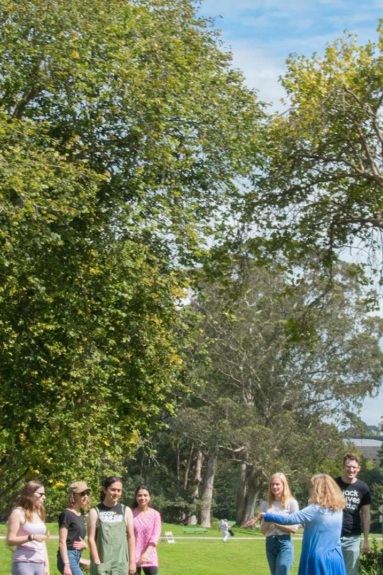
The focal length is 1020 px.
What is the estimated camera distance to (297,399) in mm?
59778

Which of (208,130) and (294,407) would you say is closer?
(208,130)

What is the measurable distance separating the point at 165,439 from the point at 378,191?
146 feet

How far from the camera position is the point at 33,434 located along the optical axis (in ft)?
82.5

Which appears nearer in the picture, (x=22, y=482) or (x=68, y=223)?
(x=68, y=223)

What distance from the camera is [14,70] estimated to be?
22.5m

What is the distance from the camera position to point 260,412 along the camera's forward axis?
196 ft

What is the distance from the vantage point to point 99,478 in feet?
102

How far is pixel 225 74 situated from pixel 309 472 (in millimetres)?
36991

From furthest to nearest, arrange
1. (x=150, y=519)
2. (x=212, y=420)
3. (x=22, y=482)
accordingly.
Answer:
(x=212, y=420)
(x=22, y=482)
(x=150, y=519)

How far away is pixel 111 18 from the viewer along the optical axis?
23340 millimetres

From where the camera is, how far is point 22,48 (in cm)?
2242

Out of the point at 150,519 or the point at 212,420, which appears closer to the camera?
the point at 150,519

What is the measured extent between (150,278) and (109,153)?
3.18 metres

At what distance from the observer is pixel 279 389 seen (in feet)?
194

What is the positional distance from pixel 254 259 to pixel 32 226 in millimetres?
6919

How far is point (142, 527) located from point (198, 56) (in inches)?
621

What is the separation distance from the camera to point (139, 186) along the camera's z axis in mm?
23262

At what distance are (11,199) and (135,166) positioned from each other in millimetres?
3047

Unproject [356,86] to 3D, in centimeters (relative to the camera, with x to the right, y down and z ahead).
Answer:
(357, -433, 2205)

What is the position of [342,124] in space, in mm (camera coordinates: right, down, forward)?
(3323, -3576, 22458)

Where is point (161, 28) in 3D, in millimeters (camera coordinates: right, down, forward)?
(-736, -6371, 25087)

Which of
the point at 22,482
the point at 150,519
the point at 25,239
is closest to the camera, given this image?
the point at 150,519
